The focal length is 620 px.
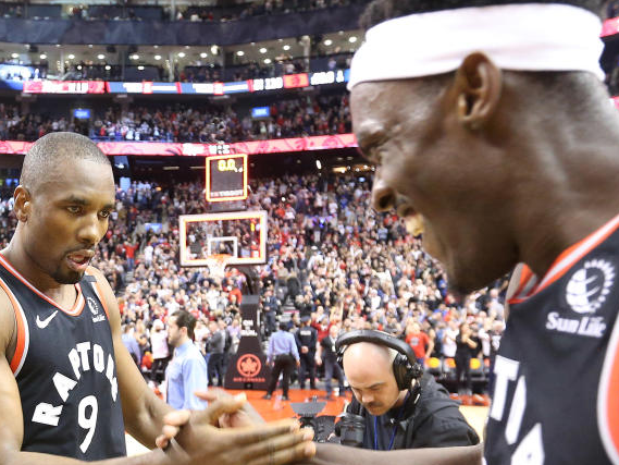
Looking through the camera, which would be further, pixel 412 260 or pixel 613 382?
pixel 412 260

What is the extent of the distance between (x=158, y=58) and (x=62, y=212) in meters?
35.7

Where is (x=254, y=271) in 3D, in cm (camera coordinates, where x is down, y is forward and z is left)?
(125, 1984, 173)

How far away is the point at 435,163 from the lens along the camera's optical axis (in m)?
1.14

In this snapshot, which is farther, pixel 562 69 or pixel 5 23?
pixel 5 23

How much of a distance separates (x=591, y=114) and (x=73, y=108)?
36.3 metres

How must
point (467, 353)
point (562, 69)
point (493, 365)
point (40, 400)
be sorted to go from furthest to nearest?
point (467, 353) > point (40, 400) > point (493, 365) > point (562, 69)

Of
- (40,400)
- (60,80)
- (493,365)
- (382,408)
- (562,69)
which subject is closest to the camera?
(562,69)

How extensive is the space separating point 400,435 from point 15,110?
35.8 metres

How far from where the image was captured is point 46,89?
32684 mm

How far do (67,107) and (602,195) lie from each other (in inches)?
1445

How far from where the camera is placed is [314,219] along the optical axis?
25713 millimetres

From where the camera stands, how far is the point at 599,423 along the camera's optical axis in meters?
0.83

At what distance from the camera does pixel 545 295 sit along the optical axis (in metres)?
1.04

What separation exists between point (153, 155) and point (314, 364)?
65.3 feet

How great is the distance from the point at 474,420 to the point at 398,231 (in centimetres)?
1314

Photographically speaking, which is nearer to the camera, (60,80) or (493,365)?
(493,365)

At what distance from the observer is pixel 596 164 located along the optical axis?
3.43 feet

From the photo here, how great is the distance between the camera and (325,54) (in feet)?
112

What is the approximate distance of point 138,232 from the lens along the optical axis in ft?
91.2

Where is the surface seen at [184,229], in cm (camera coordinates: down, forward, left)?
(-8, 1839, 361)

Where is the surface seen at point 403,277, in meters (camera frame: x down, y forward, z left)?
(1.35, 18.49, -2.83)

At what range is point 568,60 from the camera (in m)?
1.09
